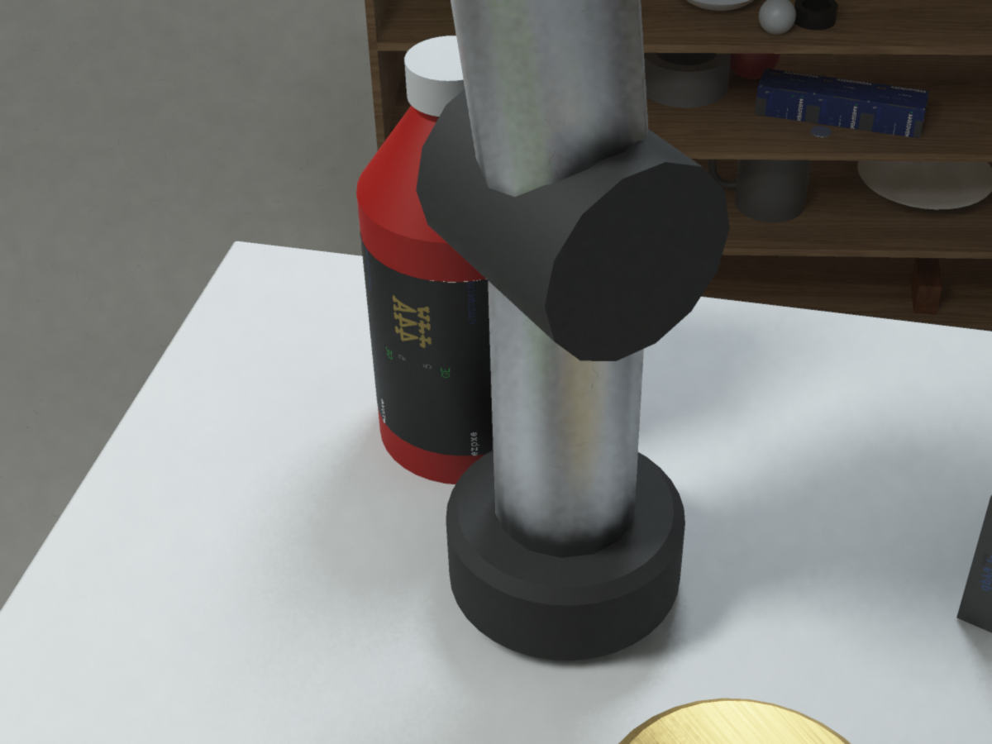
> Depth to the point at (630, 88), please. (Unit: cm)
36.2
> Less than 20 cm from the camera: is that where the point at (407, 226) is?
no
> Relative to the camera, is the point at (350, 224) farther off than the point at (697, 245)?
yes
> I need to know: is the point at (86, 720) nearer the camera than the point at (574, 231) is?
no
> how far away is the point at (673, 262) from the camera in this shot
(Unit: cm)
39.0
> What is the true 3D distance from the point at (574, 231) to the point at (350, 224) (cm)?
195.8
